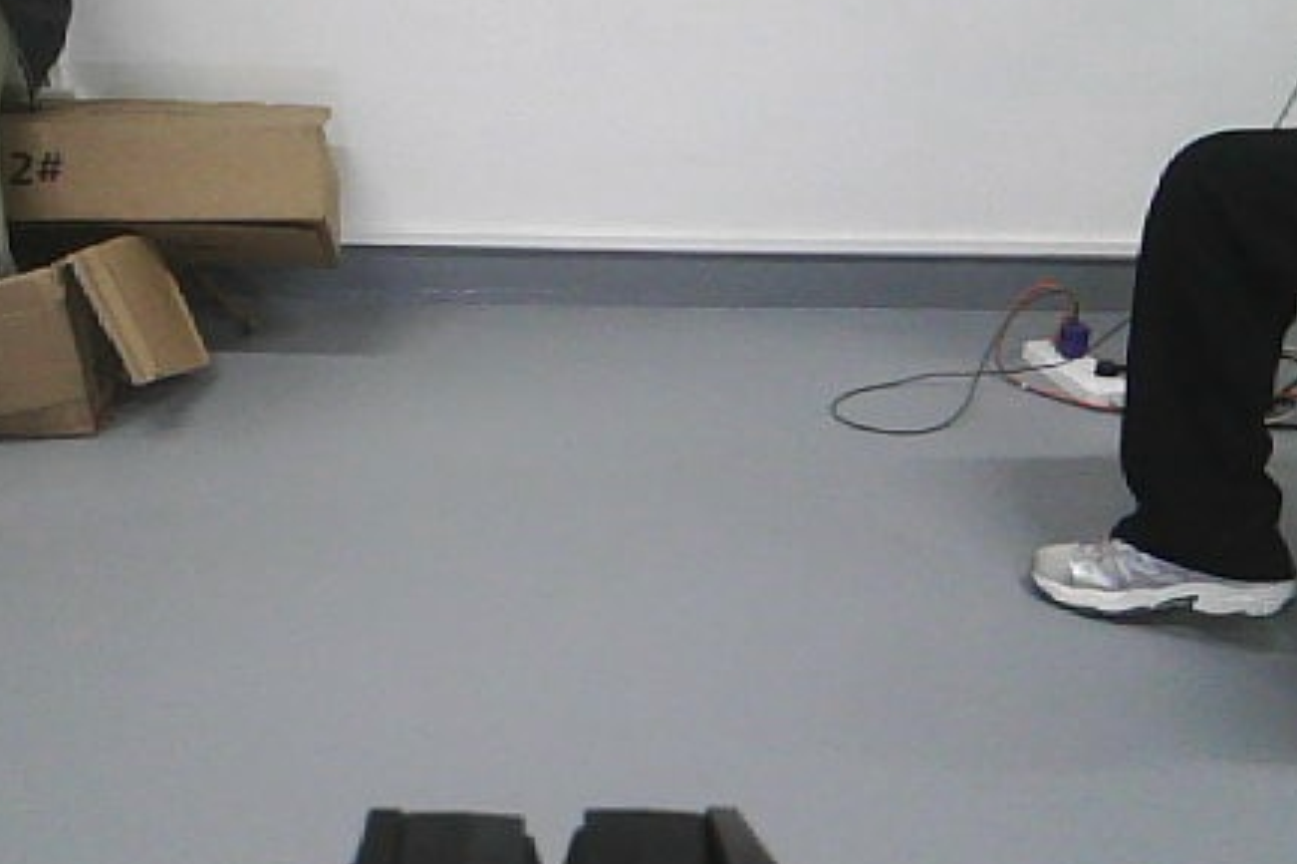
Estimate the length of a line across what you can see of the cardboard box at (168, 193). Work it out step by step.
Actual span ≈ 24.9 cm
Endpoints: (166, 255), (171, 103)
Span in pixels = √((171 - 166)² + (255 - 103)²) = 152 px
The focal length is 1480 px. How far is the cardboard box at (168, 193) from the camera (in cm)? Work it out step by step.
Distance from the camera = focal length × actual span / span in pixels = 1480 × 24.9 / 152 = 242.4 cm
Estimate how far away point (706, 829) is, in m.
0.130
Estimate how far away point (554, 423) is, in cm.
231.6
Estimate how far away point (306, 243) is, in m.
2.373
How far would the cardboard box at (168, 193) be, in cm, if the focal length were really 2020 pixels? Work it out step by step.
Distance from the camera = focal length × actual span / span in pixels = 2020 × 24.9 / 152 = 330.9 cm
